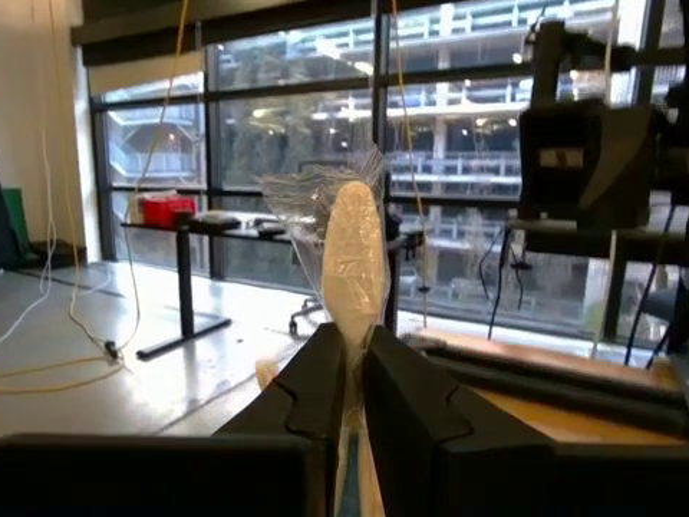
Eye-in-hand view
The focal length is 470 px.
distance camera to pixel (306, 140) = 360 cm
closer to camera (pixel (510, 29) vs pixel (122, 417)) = Pixel (122, 417)
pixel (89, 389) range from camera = 218 cm
